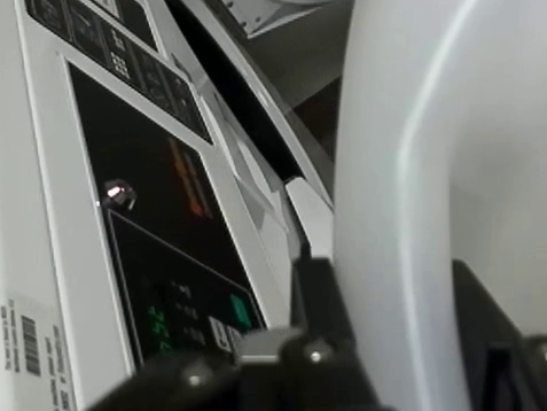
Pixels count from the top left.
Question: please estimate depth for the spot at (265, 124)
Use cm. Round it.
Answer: 130 cm

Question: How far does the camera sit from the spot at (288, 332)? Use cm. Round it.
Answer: 14 cm

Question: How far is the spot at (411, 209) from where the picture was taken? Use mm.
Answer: 155 mm

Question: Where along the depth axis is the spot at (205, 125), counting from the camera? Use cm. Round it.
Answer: 72 cm

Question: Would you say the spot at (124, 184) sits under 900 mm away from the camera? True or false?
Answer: true

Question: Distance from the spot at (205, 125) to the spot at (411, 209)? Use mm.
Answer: 575 mm

